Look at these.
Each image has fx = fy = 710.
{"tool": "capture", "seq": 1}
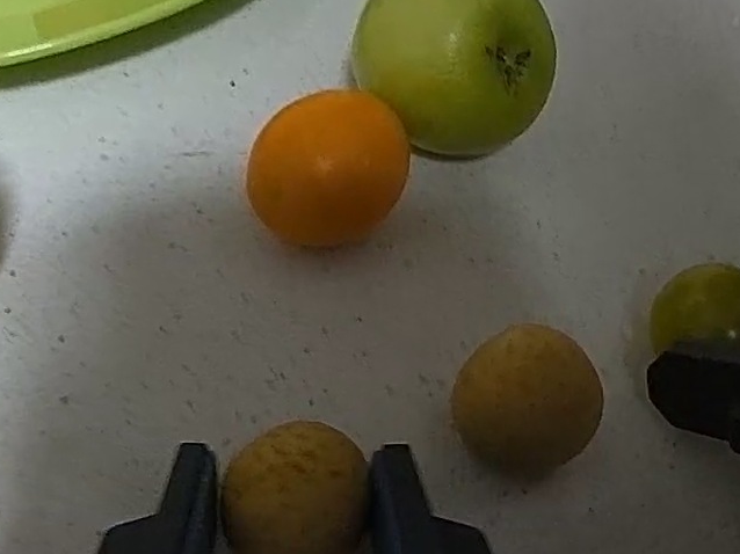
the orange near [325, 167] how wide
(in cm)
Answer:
3.8
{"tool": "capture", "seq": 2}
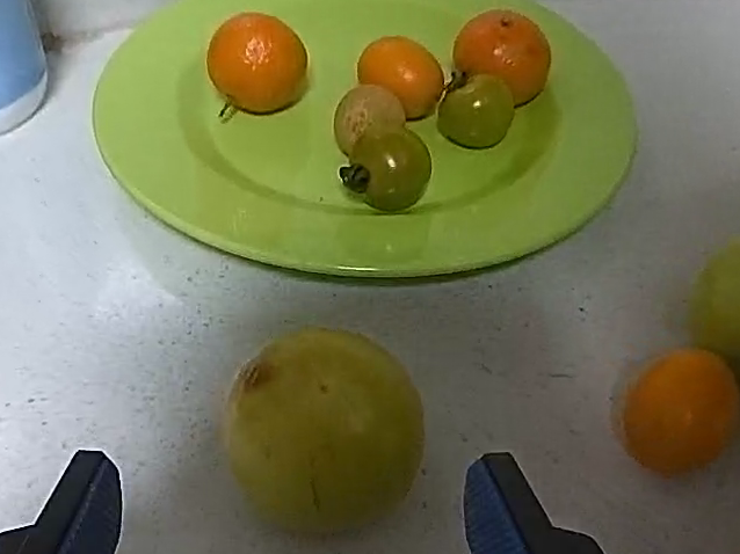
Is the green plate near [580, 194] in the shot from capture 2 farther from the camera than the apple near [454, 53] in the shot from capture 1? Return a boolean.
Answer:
True
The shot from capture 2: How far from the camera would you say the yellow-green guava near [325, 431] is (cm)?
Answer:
15.1
